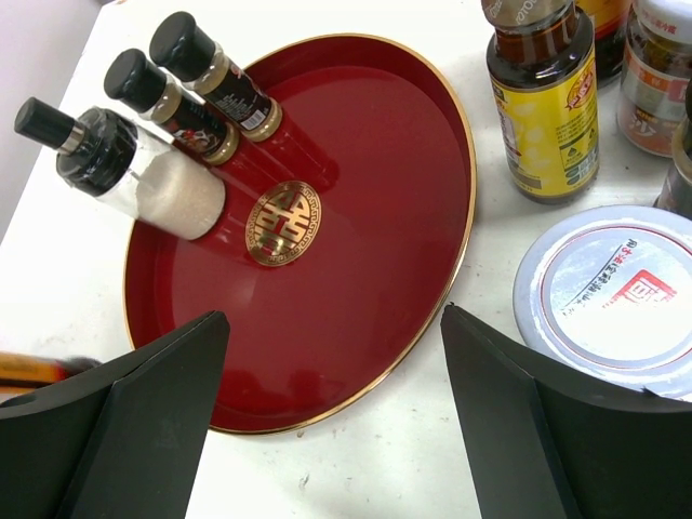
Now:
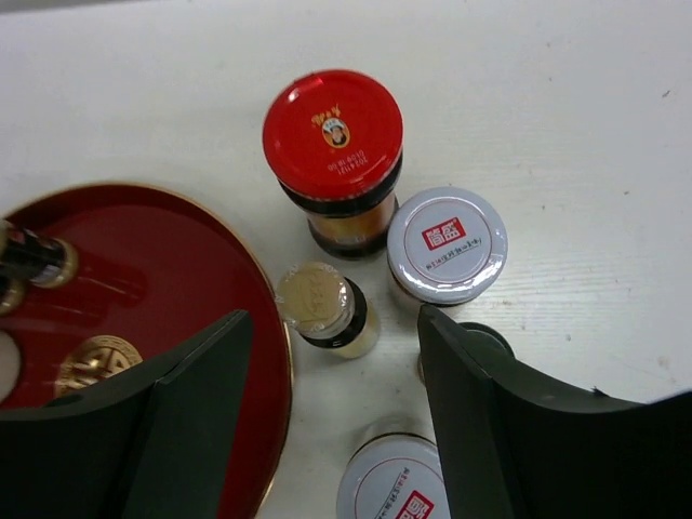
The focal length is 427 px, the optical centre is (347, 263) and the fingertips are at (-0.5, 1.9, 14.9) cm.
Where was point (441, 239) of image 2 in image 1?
out of view
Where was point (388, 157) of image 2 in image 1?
out of view
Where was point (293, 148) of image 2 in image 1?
out of view
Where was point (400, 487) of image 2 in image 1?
[618, 264]
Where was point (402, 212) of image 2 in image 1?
out of view
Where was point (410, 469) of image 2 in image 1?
[638, 242]
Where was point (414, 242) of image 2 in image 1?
out of view
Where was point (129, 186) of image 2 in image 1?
[343, 38]
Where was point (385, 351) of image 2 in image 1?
[603, 203]
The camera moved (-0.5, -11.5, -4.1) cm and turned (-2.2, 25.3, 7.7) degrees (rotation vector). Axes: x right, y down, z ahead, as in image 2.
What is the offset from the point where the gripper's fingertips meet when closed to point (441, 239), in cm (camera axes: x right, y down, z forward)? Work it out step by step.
Match in image 1: out of view, so can't triangulate
Depth by eye ≈ 22.0 cm
Right of the camera = (x - centre x) * depth / focal length = (441 - 347) * 22.0 / 427 = 4.8 cm
Down from the camera = (y - centre y) * depth / focal length = (239 - 263) * 22.0 / 427 = -1.2 cm
From the fingertips = (right, down, depth) - fingertips = (4.8, -1.2, 22.0) - (-0.5, 1.9, 14.9) = (5.3, -3.1, 7.1) cm
If I closed now, would that point be between the fingertips? no
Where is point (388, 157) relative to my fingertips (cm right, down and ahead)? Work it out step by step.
Match in image 1: out of view, so can't triangulate
Depth by eye ≈ 19.2 cm
Right of the camera = (x - centre x) * depth / focal length = (388 - 347) * 19.2 / 427 = 1.8 cm
Down from the camera = (y - centre y) * depth / focal length = (157 - 263) * 19.2 / 427 = -4.8 cm
From the fingertips = (right, down, depth) - fingertips = (1.8, -4.8, 19.2) - (-0.5, 1.9, 14.9) = (2.3, -6.7, 4.3) cm
If I closed now, would that point be between the fingertips? no
